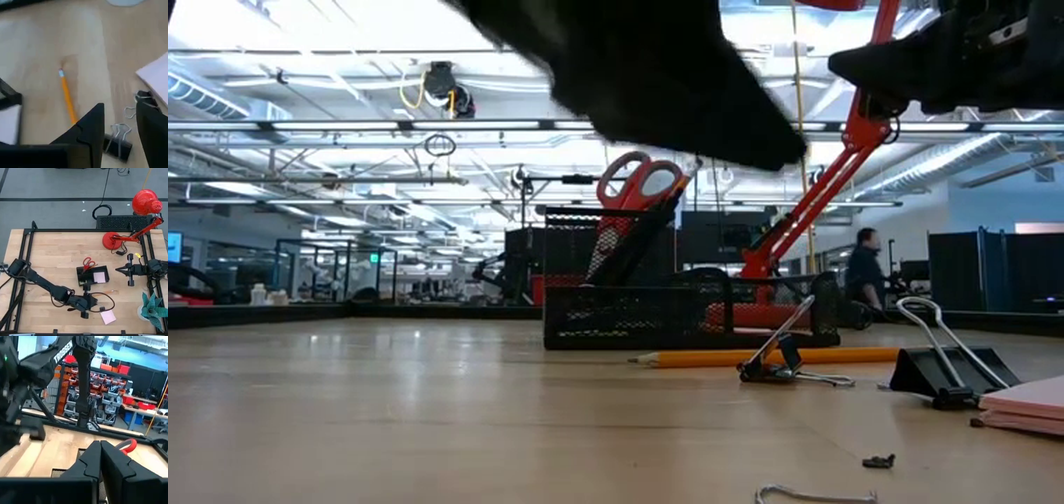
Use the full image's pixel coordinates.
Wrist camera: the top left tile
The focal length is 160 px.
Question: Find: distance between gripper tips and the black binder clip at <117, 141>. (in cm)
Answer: 7.7 centimeters.

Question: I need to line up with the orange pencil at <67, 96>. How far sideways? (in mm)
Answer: Left by 59 millimeters.

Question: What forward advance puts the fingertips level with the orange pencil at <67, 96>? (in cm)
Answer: 10.1 centimeters.

